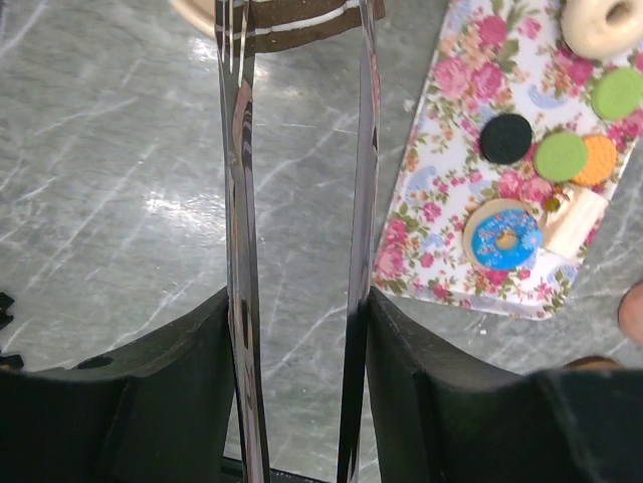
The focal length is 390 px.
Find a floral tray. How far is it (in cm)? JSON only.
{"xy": [500, 59], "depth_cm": 34.3}
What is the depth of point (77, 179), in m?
0.35
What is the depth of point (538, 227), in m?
0.36
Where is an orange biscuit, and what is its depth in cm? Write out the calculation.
Location: (601, 150)
Endpoints: (589, 186), (604, 135)
Size in the image = √((604 − 589)² + (186 − 135)²) = 53 px
Real size ≈ 4.7 cm
Distance = focal length × real size ÷ size in the image = 390 × 4.7 ÷ 53 = 34.6 cm
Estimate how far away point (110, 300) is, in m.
0.38
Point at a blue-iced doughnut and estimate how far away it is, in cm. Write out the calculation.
Location: (516, 221)
Endpoints: (475, 255), (537, 224)
Size in the image = √((537 − 475)² + (255 − 224)²) = 69 px
Real size ≈ 6.2 cm
Distance = focal length × real size ÷ size in the image = 390 × 6.2 ÷ 69 = 35.0 cm
